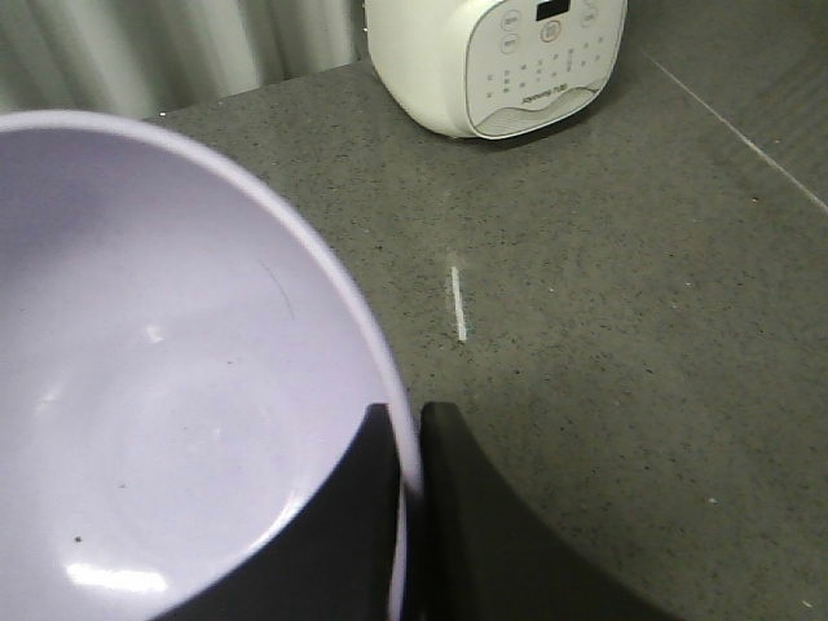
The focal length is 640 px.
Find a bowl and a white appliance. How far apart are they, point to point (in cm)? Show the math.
Bowl: at (155, 388), depth ≈ 16.7 cm
White appliance: at (498, 65), depth ≈ 51.8 cm
Gap in the image plane ≈ 24.8 cm
Depth gap = 51.8 − 16.7 = 35.1 cm
Distance = √(gap in the image plane² + depth gap²) = √(24.8² + 35.1²) = 43.0 cm
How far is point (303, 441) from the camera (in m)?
0.161
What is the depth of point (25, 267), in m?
0.153
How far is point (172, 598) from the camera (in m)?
0.162
